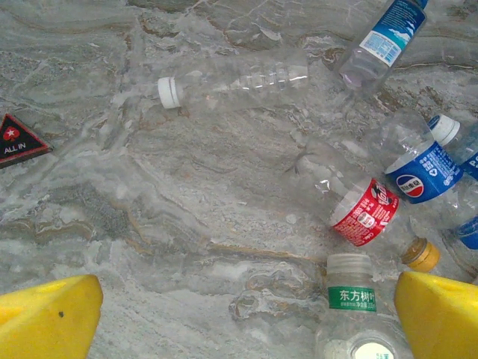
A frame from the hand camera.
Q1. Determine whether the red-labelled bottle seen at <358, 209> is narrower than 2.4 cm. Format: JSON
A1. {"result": false}

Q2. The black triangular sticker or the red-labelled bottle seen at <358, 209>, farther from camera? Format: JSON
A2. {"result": "black triangular sticker"}

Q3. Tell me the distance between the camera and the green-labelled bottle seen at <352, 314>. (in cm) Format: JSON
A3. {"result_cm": 24.3}

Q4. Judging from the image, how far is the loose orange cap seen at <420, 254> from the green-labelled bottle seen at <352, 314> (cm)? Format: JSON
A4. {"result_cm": 8.6}

